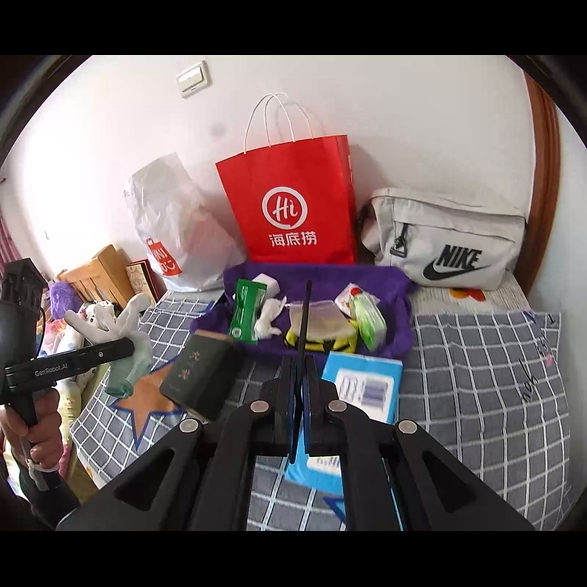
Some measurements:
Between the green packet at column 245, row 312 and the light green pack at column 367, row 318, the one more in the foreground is the light green pack.
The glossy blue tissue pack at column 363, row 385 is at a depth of 22.4 cm.
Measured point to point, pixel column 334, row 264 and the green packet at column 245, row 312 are 19.0 cm apart.
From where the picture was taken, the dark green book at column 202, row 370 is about 27.5 cm away.
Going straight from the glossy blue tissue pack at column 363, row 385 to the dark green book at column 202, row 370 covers 20.5 cm.
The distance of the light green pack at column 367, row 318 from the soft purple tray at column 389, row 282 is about 12.3 cm.
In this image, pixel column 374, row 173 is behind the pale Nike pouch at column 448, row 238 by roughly 8.4 cm.
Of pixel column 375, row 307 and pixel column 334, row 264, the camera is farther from pixel column 334, row 264.
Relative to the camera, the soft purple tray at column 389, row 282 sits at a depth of 37.9 cm.
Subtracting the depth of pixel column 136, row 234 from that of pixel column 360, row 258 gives -20.9 cm.
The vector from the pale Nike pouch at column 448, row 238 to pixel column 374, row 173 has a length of 20.7 cm.
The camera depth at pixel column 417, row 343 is 30.7 cm.
